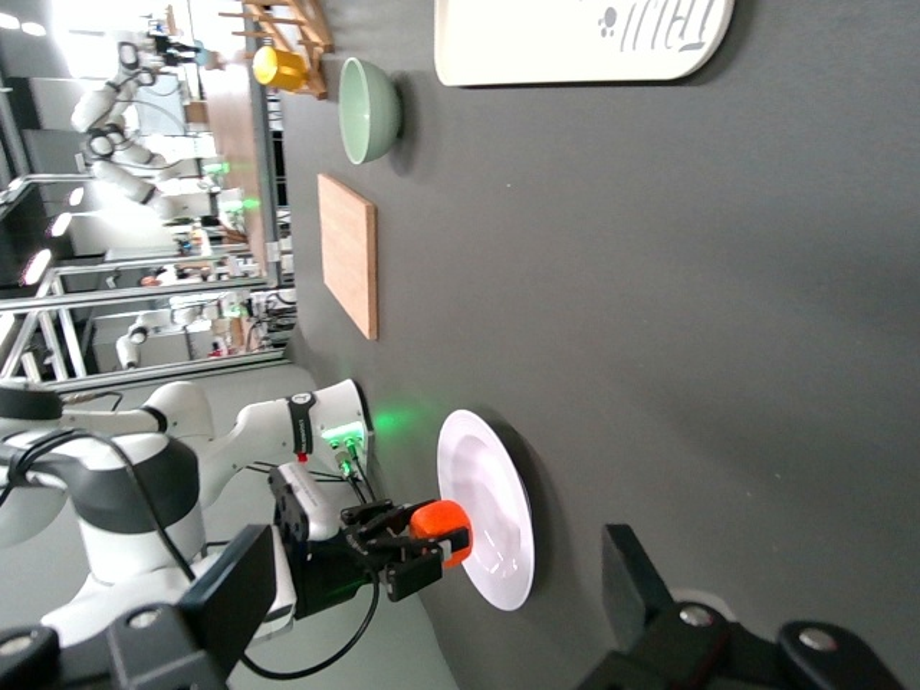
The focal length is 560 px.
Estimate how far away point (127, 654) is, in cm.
9.7
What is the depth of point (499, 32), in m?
0.496
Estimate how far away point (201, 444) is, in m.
0.977
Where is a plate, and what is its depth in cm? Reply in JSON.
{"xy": [477, 475], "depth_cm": 65.9}
